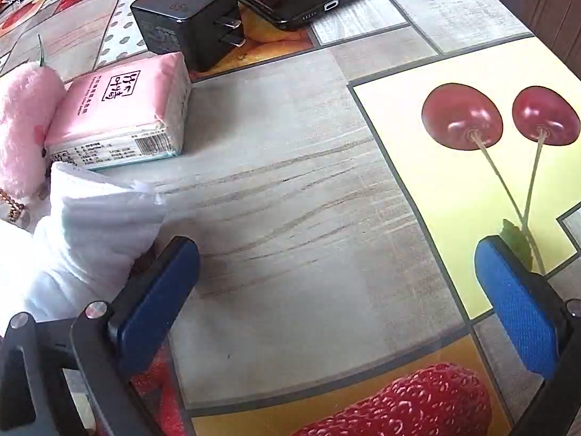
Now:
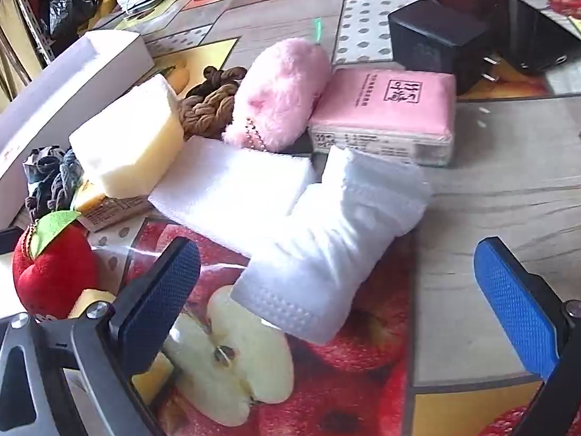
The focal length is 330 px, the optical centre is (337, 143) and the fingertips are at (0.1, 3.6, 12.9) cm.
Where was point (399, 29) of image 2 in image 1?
[142, 16]
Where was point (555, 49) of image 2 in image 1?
out of view
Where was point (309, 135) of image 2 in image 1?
[50, 158]
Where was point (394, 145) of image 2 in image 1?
[119, 147]
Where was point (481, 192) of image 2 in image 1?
[215, 179]
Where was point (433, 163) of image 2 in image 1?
[163, 156]
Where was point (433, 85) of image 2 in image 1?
[151, 70]
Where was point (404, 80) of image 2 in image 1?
[125, 73]
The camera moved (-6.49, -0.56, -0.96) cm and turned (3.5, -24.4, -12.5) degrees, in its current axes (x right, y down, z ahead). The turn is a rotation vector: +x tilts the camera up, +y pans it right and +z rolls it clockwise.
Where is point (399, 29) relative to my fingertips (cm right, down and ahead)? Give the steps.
Same point in image 1: (142, 16)
Lens distortion: too large to triangulate
Depth ~ 20.4 cm
Right of the camera ~ 4.1 cm
Down from the camera ~ -7.5 cm
From the fingertips = (right, down, depth) - fingertips = (4.1, -7.5, 20.4) - (0.1, 3.6, 12.9) = (4.0, -11.1, 7.5) cm
Between the fingers? no
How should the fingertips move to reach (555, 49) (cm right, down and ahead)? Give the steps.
Same point in image 1: out of view, so can't triangulate
Depth ~ 19.2 cm
Right of the camera ~ 15.7 cm
Down from the camera ~ -6.8 cm
From the fingertips = (right, down, depth) - fingertips = (15.7, -6.8, 19.2) - (0.1, 3.6, 12.9) = (15.6, -10.4, 6.3) cm
Between the fingers? no
